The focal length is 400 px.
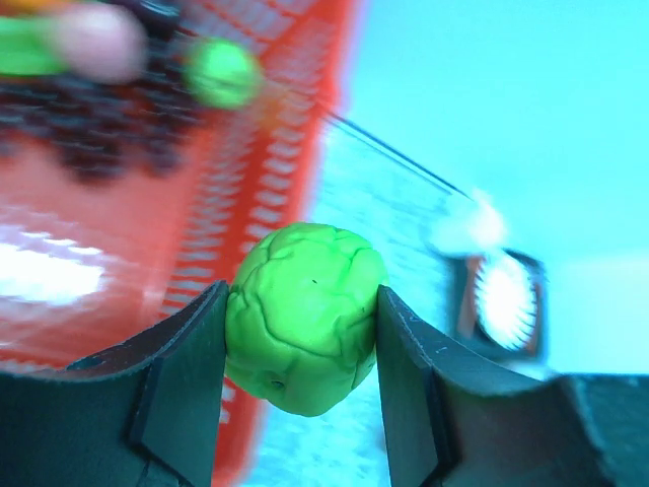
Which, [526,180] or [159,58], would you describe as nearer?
[159,58]

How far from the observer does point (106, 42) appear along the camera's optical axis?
361mm

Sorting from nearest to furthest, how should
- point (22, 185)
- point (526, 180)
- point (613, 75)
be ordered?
point (22, 185) → point (613, 75) → point (526, 180)

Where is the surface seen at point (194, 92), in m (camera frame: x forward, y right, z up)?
(0.448, -0.146, 0.174)

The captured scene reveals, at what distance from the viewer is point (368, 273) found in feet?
0.450

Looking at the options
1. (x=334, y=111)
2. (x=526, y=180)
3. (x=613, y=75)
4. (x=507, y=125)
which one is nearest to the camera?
(x=334, y=111)

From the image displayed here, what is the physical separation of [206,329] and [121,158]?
0.395m

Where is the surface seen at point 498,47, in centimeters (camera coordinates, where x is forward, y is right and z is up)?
(45.1, 20.1, 22.8)

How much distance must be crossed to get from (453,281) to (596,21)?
1.588ft

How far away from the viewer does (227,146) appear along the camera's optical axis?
47.0cm

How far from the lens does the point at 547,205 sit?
0.777 m

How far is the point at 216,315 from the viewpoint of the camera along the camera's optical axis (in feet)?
0.365

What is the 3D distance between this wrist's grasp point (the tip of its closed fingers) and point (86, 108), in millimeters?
358

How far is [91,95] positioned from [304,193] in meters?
0.242

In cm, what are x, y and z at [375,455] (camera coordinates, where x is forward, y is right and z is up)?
(6.7, 0.9, -3.5)

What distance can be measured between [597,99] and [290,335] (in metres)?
0.557

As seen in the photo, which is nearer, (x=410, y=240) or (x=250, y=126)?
(x=250, y=126)

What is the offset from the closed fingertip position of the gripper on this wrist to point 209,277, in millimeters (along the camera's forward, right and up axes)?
(239, -105, -13)

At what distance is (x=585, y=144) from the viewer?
1.897 ft

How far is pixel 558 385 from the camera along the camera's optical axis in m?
0.032

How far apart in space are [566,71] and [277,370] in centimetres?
51.4

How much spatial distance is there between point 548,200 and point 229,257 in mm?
653

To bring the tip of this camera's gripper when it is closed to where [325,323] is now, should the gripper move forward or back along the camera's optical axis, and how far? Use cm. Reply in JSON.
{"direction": "back", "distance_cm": 2.8}

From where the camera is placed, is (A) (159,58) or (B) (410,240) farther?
(B) (410,240)

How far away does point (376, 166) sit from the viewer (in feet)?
2.264

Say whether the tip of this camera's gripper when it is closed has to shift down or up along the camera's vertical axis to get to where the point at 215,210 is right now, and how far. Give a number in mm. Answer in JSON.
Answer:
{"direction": "up", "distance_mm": 57}

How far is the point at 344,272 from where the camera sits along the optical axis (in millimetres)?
133
